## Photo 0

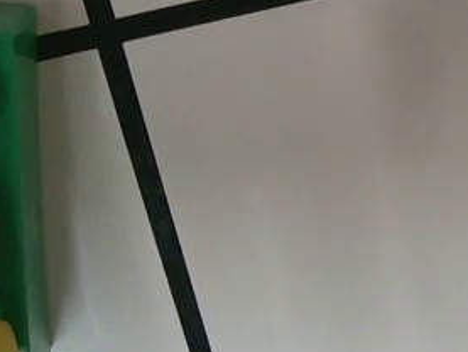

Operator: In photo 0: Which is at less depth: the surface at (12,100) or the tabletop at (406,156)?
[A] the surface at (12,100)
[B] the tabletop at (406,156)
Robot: [A]
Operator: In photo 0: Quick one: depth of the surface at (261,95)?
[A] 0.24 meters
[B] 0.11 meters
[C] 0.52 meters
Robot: [B]
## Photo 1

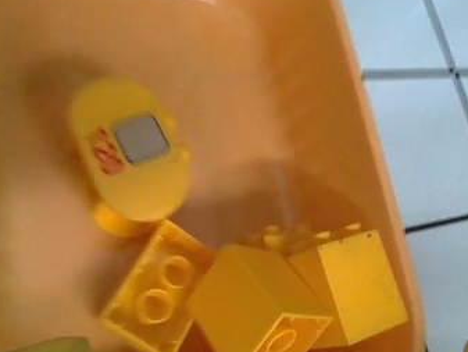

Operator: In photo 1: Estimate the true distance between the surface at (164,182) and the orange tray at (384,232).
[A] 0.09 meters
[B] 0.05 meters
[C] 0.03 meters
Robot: [A]
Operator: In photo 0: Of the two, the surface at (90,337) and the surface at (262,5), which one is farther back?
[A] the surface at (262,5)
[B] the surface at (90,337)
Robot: [B]
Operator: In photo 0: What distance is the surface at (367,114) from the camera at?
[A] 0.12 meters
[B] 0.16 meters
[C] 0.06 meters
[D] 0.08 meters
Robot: [A]
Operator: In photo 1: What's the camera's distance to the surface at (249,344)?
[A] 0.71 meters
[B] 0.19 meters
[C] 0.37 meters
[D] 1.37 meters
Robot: [B]
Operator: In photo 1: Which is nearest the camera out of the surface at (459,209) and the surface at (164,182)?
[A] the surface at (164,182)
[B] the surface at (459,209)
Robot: [A]
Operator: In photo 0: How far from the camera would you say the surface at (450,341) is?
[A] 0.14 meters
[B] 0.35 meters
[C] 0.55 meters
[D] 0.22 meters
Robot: [A]
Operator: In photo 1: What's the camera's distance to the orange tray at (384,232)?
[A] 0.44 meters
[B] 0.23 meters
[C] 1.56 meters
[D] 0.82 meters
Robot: [B]
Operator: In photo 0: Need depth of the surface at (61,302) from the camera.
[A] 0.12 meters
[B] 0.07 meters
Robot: [A]
